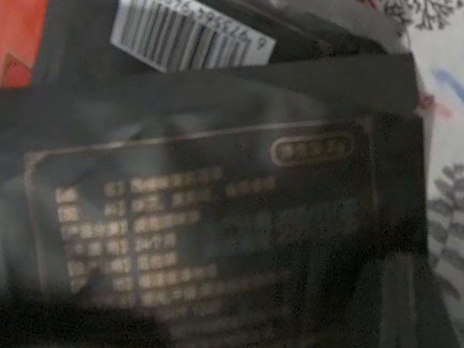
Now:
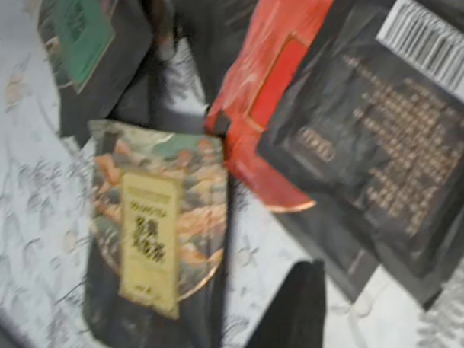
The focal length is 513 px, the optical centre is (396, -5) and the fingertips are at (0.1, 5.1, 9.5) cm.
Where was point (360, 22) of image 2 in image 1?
[86, 22]
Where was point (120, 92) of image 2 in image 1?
out of view
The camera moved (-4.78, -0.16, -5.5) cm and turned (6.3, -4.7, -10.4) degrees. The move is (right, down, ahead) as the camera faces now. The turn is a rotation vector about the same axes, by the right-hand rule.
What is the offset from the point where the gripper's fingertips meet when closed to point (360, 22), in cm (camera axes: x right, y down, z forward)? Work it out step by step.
Match in image 1: (86, 22)
Lens distortion: small
With the camera's turn undone = (86, 22) rotated by (-6.3, 4.7, 10.4) degrees = (134, 25)
Parallax in x = 134 - 360 = -226 px
Pixels from centre = 134 - 396 = -262 px
Depth = (focal length * move right - pixels from centre * move ahead) / parallax = (513 * (-4.78) - (-262) * (-5.5)) / (-226) = (-2452.14 - 1441) / (-226) = -3893.14 / (-226) = 17.2 cm
Right of the camera = (x - centre x) * depth / focal length = (360 - 396) * 17.2 / 513 = -1.2 cm
Down from the camera = (y - centre y) * depth / focal length = (22 - (-5)) * 17.2 / 513 = 0.9 cm
Offset = (right, down, depth) - fingertips = (-1.2, 0.9, 17.2) - (0.1, 5.1, 9.5) = (-1.3, -4.2, 7.7) cm
Between the fingers? no
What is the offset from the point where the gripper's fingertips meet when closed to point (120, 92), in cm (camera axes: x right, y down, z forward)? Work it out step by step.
Match in image 1: out of view, so can't triangulate
Estimated depth ~ 22.5 cm
Right of the camera ~ -12.1 cm
Down from the camera ~ 4.0 cm
Offset = (right, down, depth) - fingertips = (-12.1, 4.0, 22.5) - (0.1, 5.1, 9.5) = (-12.2, -1.1, 13.0) cm
Between the fingers? no
